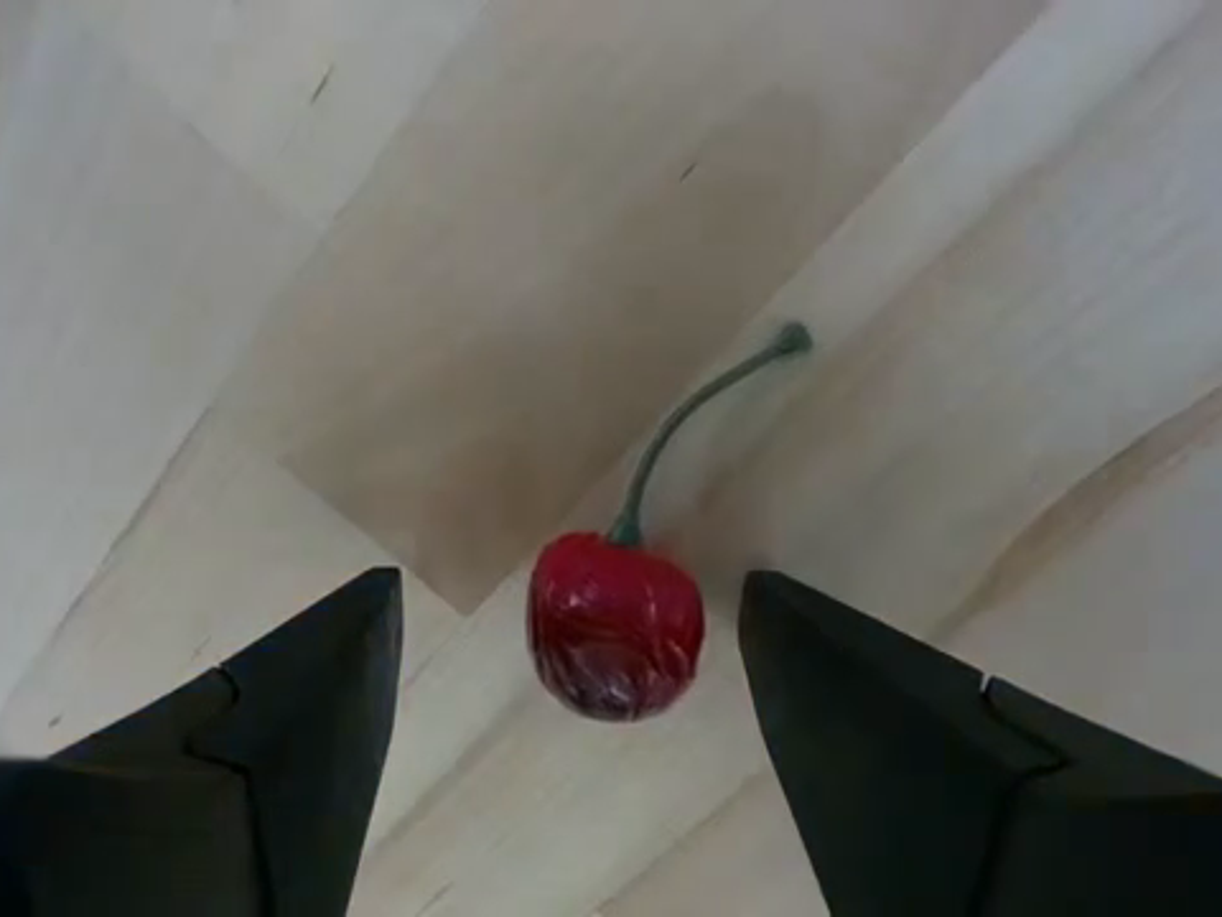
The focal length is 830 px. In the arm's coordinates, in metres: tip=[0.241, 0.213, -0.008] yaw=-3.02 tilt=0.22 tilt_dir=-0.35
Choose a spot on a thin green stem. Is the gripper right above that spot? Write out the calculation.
Thin green stem: pixel (793, 342)
Spot straight below the gripper: (580, 609)
Error right in the picture ~ 0.024 m
Error up in the picture ~ 0.035 m
Picture right, in the arm's axes = (cos(yaw), sin(yaw)) = (cos(-3.02), sin(-3.02)) = (-0.993, -0.121)
Picture up, in the arm's axes = (-sin(yaw), cos(yaw)) = (0.121, -0.993)
Move = error right * picture right + error up * picture up = 0.024 * (-0.993, -0.121) + 0.035 * (0.121, -0.993) = (-0.020, -0.038) m
New position = tip + move = (0.241, 0.213) + (-0.020, -0.038) = (0.221, 0.175) m
Length of the move = sqrt((-0.020)**2 + (-0.038)**2) = 0.043 m
Lined up (within 0.02 m)? 0.043 >= 0.02, so no
